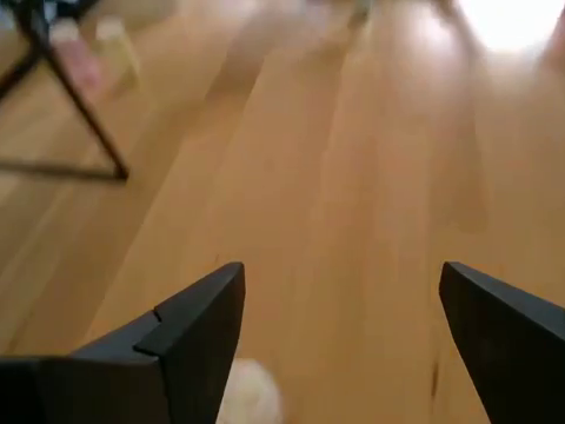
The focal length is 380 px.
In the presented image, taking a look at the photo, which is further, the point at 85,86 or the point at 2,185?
the point at 85,86

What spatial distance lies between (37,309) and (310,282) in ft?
0.67

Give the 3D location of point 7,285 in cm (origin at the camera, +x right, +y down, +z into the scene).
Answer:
(-21.3, 5.7, 30.4)

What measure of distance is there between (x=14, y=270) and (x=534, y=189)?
1.429 feet

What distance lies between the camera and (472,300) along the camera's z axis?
0.08m

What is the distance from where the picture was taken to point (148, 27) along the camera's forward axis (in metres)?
0.53

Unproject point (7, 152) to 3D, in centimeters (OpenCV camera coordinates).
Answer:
(-27.6, -6.0, 39.6)

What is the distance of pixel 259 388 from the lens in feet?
0.80

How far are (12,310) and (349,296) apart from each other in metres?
0.25

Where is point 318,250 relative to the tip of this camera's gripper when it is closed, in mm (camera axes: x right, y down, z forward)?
(13, 10, 190)

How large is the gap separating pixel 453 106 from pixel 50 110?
17.17 inches

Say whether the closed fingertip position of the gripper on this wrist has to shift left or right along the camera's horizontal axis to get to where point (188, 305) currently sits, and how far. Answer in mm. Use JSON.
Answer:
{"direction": "left", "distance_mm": 35}

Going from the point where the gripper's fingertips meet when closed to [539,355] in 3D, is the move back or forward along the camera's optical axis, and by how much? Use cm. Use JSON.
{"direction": "back", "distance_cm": 4.9}

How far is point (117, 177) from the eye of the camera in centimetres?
36.4

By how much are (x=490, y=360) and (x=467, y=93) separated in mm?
389

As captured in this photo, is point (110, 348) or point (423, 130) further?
point (423, 130)

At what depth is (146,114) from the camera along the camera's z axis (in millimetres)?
416

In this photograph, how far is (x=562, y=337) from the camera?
5.9cm

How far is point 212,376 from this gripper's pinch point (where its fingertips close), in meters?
0.04

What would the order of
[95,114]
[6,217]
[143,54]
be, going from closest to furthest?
[6,217] < [95,114] < [143,54]

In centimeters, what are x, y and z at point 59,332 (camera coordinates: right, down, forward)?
(-15.9, 8.6, 27.7)

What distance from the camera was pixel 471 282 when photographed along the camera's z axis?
8.4 centimetres

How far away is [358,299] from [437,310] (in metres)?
0.06

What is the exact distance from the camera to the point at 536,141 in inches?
13.67

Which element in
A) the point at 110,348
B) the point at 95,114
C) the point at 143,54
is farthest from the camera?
the point at 143,54

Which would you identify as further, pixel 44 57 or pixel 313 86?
pixel 313 86

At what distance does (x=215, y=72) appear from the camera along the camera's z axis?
453mm
